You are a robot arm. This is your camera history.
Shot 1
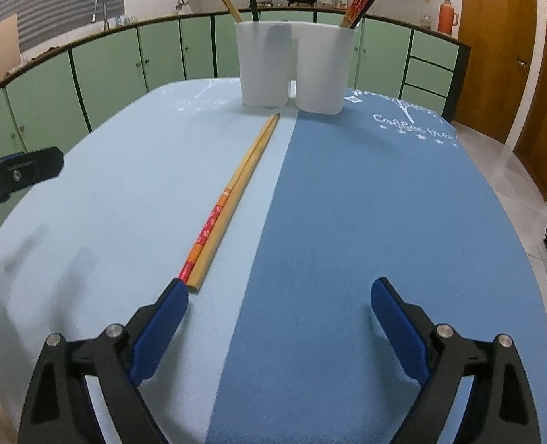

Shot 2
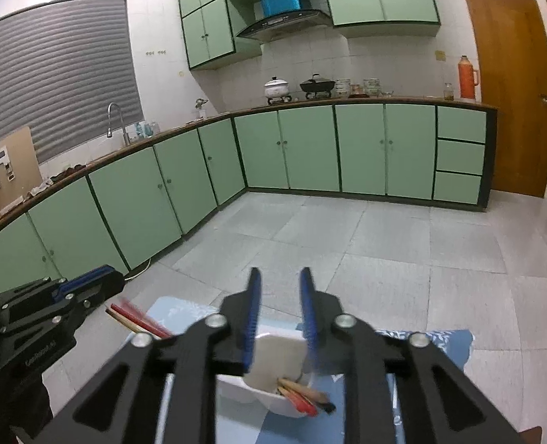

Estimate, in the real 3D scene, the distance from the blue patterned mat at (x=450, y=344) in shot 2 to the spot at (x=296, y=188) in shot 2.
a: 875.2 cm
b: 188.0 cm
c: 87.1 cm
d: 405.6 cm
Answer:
b
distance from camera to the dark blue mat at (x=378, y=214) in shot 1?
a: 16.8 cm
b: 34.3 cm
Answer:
a
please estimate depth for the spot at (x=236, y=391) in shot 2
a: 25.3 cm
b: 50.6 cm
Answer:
a
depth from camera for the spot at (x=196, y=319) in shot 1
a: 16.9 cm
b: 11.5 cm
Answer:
b
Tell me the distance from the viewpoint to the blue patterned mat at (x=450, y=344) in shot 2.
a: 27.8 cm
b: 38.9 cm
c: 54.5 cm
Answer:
a
